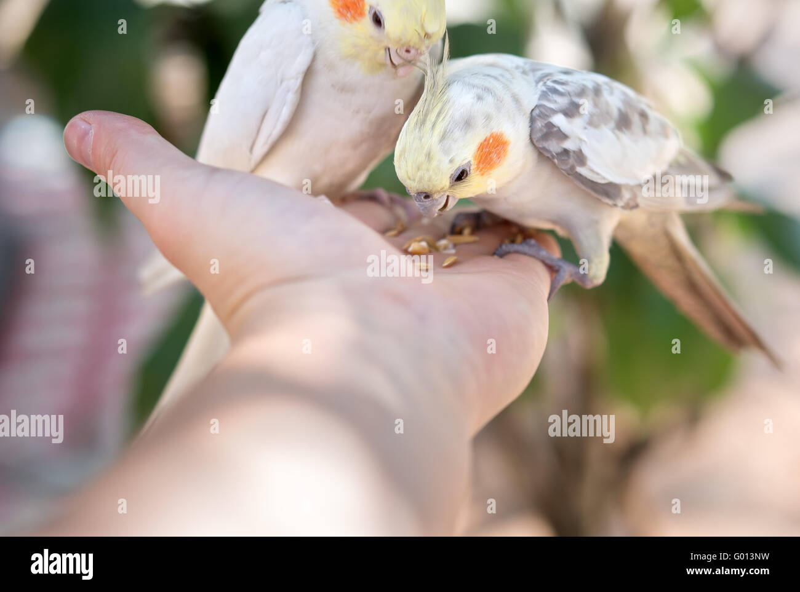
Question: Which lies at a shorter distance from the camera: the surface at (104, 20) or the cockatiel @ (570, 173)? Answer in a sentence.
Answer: Between the surface at (104, 20) and the cockatiel @ (570, 173), the one closer to the camera is the cockatiel @ (570, 173).

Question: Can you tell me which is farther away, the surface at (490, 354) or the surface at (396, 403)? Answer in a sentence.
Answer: Comparing how far the surface at (490, 354) and the surface at (396, 403) are from the camera, the farther is the surface at (490, 354).

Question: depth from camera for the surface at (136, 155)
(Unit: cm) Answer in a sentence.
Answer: The distance from the camera to the surface at (136, 155) is 29.6 centimeters.

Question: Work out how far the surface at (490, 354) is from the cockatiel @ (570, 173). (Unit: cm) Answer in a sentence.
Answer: The direct distance between the surface at (490, 354) and the cockatiel @ (570, 173) works out to 9.9 centimeters.

